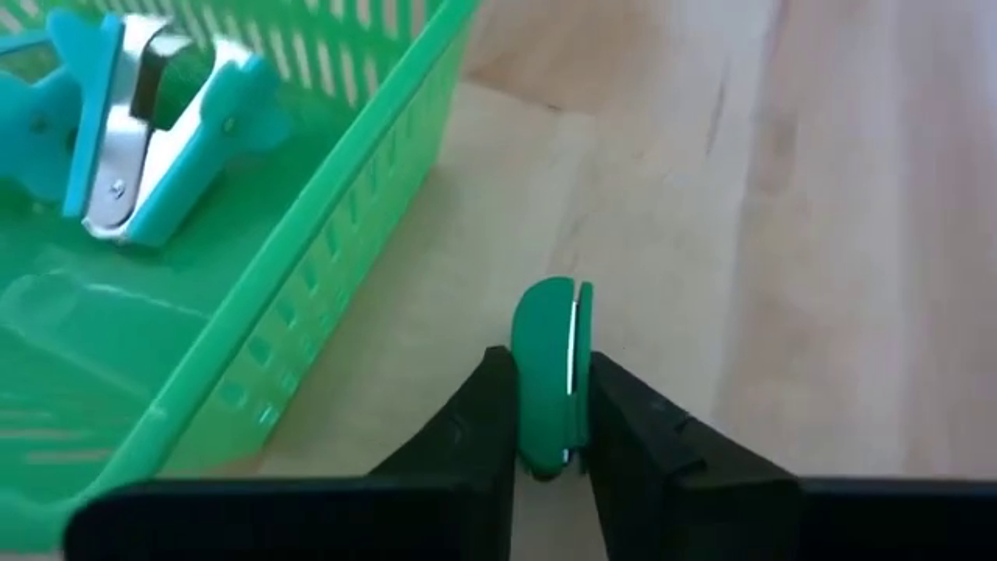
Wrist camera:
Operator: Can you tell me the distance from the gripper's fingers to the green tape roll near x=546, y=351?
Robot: 1.1 centimetres
